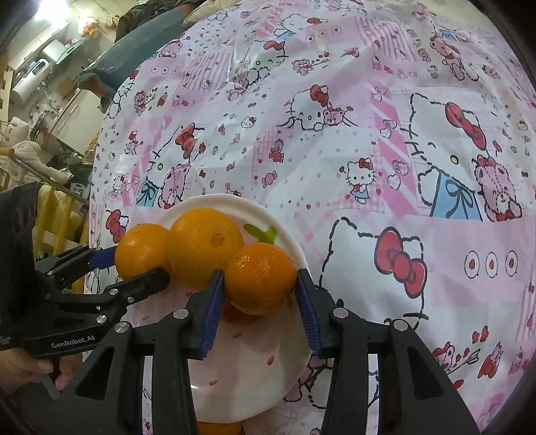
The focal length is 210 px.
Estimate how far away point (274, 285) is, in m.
0.100
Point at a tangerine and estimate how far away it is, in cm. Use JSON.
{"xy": [140, 253], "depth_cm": 15.0}
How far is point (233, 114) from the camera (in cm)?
21.0
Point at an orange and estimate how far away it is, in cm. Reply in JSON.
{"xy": [259, 280], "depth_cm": 10.0}
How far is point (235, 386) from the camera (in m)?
0.122
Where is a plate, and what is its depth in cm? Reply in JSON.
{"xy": [254, 364], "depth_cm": 12.9}
